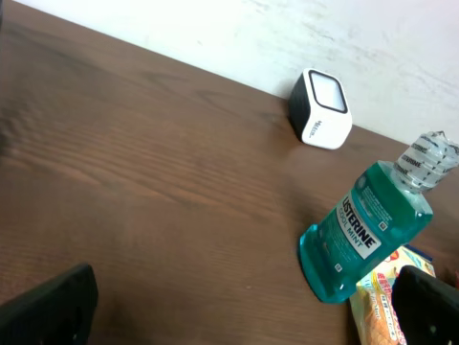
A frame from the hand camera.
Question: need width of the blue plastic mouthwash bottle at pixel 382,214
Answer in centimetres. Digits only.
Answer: 6.3

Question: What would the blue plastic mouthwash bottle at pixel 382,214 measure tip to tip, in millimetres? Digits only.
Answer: 177

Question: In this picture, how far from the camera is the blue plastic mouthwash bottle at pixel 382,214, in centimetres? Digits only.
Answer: 24.2

